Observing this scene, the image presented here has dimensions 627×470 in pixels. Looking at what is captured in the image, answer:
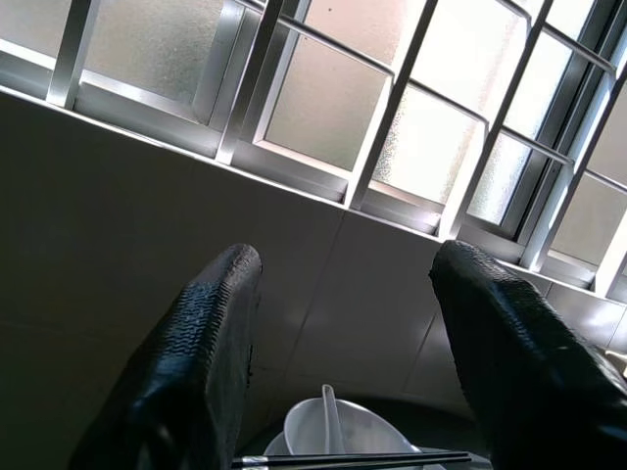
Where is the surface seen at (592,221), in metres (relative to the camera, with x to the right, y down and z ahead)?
(0.533, -0.016, 0.745)

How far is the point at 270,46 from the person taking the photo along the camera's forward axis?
1.619ft

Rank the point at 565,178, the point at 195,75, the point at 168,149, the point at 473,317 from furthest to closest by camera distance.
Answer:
the point at 565,178
the point at 195,75
the point at 168,149
the point at 473,317

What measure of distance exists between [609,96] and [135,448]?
2.725ft

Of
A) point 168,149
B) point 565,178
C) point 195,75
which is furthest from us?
point 565,178

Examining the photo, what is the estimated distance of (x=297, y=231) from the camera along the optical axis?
489 millimetres

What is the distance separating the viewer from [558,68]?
66.7 cm

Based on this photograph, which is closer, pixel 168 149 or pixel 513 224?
pixel 168 149

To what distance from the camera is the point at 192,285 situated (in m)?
0.078

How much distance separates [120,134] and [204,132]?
118 millimetres

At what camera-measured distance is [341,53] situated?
0.532 m

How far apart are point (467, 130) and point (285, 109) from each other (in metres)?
0.294

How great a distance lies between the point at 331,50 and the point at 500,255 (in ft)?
1.482

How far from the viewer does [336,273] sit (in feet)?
1.698

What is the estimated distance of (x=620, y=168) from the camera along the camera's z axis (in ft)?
2.361

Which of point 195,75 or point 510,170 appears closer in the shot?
point 195,75

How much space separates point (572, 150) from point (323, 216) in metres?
0.488

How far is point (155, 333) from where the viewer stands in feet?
0.213

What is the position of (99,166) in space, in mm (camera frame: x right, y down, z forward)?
(-222, -66, 412)

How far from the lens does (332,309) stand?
0.529 metres

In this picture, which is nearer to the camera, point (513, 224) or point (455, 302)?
point (455, 302)

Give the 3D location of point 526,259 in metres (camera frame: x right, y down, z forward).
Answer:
(0.382, 0.053, 0.699)

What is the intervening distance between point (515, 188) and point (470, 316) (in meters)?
0.714
